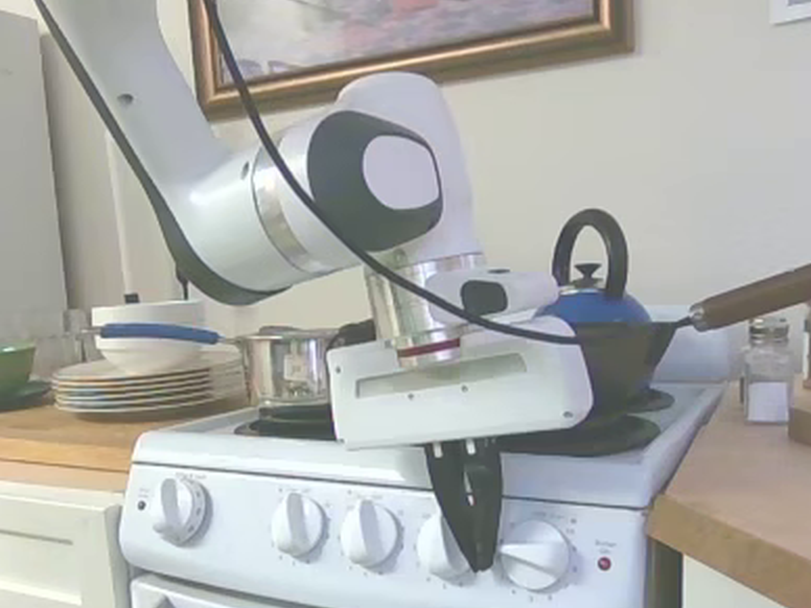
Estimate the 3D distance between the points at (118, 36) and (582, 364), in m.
0.349
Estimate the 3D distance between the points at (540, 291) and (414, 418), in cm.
13.1
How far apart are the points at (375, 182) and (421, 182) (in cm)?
4.0
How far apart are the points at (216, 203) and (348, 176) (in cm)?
9.8
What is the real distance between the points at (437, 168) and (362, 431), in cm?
20.8
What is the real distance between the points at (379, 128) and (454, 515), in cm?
27.7
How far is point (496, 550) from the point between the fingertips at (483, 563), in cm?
1.4
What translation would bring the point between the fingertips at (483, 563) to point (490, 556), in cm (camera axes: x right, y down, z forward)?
0.3, -0.7, -1.2
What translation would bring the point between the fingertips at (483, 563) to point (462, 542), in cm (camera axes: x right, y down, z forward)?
-1.6, -1.6, -0.6
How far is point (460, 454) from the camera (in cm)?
58.8
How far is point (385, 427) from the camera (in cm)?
61.2
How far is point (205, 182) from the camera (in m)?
0.526
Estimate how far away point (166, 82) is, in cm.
51.6
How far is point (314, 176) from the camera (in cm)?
46.4
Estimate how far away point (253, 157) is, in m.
0.502
